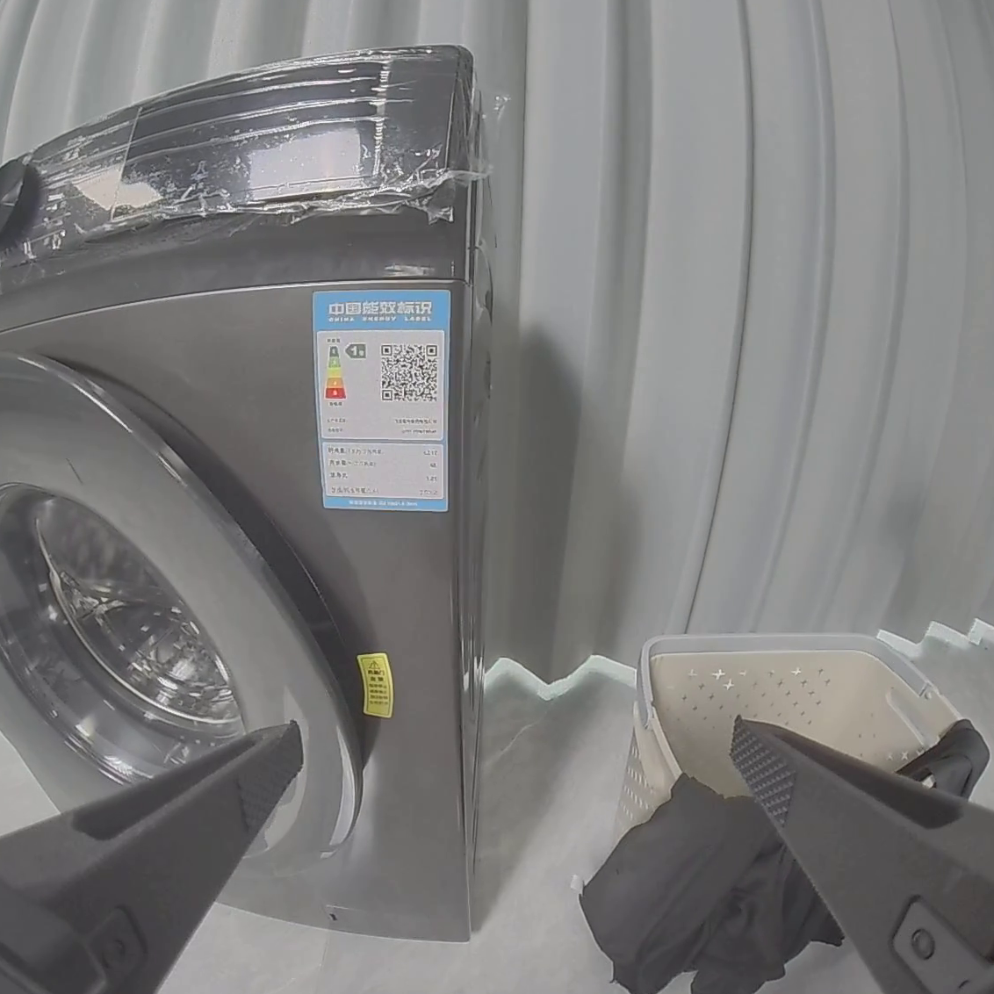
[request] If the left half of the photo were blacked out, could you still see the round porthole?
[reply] no
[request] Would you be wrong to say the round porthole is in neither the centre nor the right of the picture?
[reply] no
